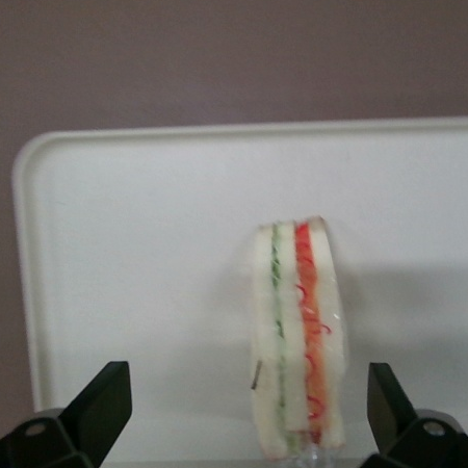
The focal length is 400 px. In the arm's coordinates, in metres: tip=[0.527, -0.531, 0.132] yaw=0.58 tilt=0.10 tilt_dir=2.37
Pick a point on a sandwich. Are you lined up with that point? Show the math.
Sandwich: pixel (297, 337)
Going straight down, the gripper lands at: (264, 319)
Gap right in the image ≈ 0.020 m
Gap up in the image ≈ -0.008 m
Image right, in the arm's axes = (cos(yaw), sin(yaw)) = (cos(0.58), sin(0.58)) = (0.836, 0.548)
Image up, in the arm's axes = (-sin(yaw), cos(yaw)) = (-0.548, 0.836)
Move = gap right · image right + gap up · image up = 0.020 · (0.836, 0.548) + (-0.008) · (-0.548, 0.836) = (0.021, 0.004) m
New position = tip + move = (0.527, -0.531) + (0.021, 0.004) = (0.548, -0.527) m
Distance to move = √(0.021² + 0.004²) = 0.021 m
Lined up (within 0.02 m)? 0.021 ≥ 0.02, so no
